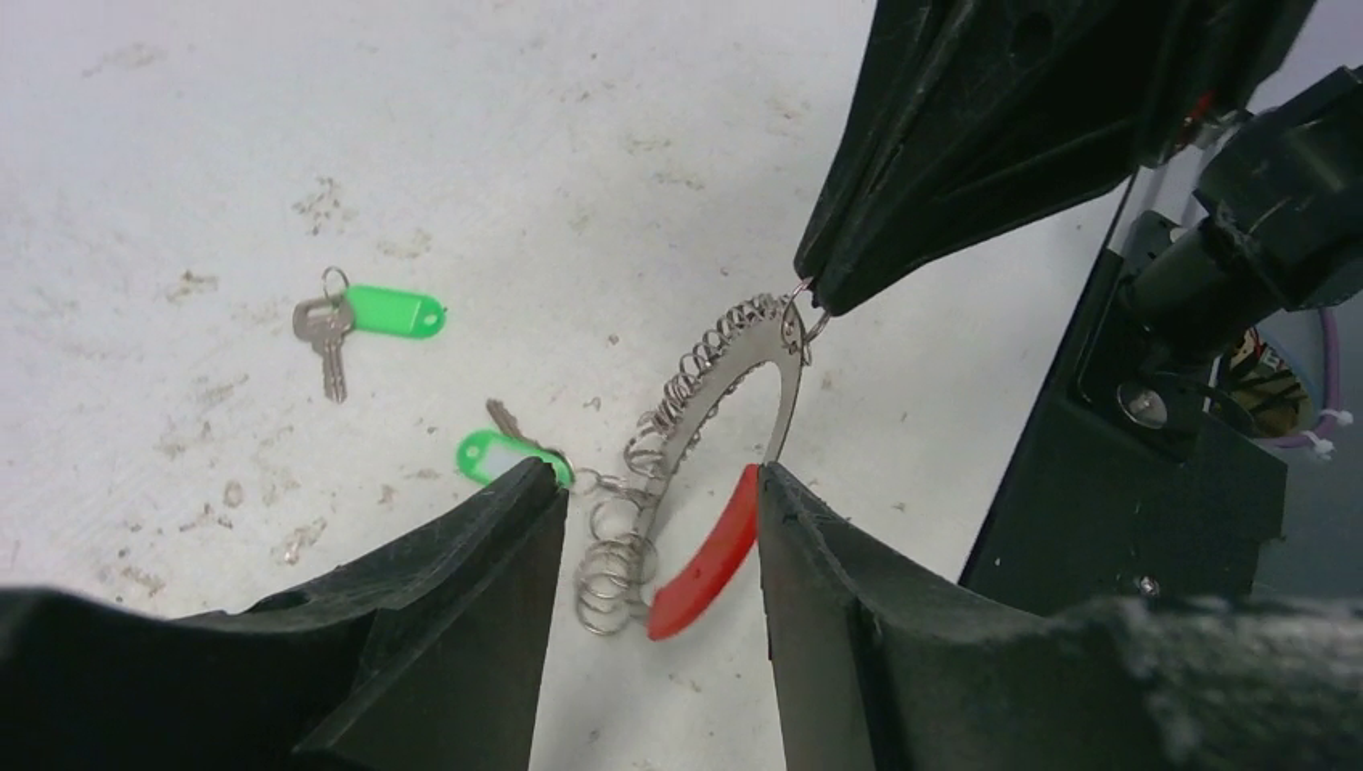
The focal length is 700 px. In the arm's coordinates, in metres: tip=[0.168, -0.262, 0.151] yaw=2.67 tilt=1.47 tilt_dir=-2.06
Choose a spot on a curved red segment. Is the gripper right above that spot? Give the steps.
Curved red segment: at (683, 598)
Spot straight below the gripper: (584, 634)
Gap right in the picture ≈ 0.026 m
Gap up in the picture ≈ -0.002 m
Picture right, in the arm's axes = (cos(yaw), sin(yaw)) = (cos(2.67), sin(2.67)) = (-0.891, 0.454)
Picture up, in the arm's axes = (-sin(yaw), cos(yaw)) = (-0.454, -0.891)
Move = gap right * picture right + gap up * picture up = 0.026 * (-0.891, 0.454) + (-0.002) * (-0.454, -0.891) = (-0.022, 0.014) m
New position = tip + move = (0.168, -0.262) + (-0.022, 0.014) = (0.146, -0.248) m
Length of the move = sqrt((-0.022)^2 + 0.014^2) = 0.026 m
Lined up (within 0.02 m)? 0.026 >= 0.02, so no
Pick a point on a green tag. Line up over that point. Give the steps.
Green tag: at (404, 314)
Spot straight below the gripper: (584, 634)
Gap right in the picture ≈ -0.094 m
Gap up in the picture ≈ 0.133 m
Picture right, in the arm's axes = (cos(yaw), sin(yaw)) = (cos(2.67), sin(2.67)) = (-0.891, 0.454)
Picture up, in the arm's axes = (-sin(yaw), cos(yaw)) = (-0.454, -0.891)
Move = gap right * picture right + gap up * picture up = -0.094 * (-0.891, 0.454) + 0.133 * (-0.454, -0.891) = (0.023, -0.161) m
New position = tip + move = (0.168, -0.262) + (0.023, -0.161) = (0.191, -0.423) m
Length of the move = sqrt(0.023^2 + (-0.161)^2) = 0.163 m
Lined up already (within 0.02 m)? 0.163 >= 0.02, so no
